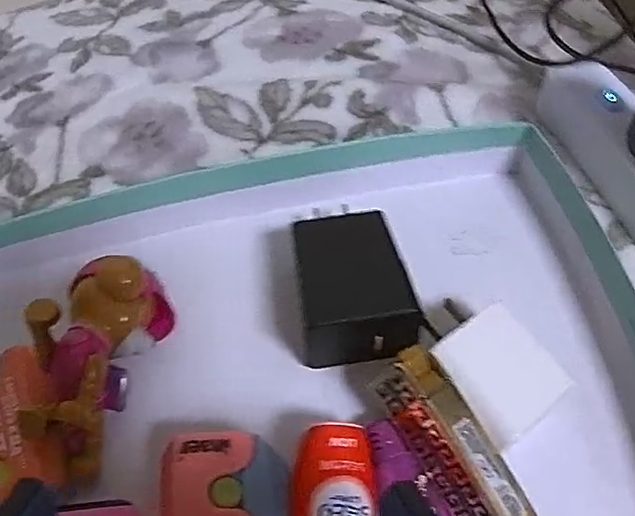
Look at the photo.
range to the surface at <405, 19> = 35.1 centimetres
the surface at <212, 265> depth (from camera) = 23.5 centimetres
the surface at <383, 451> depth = 17.8 centimetres
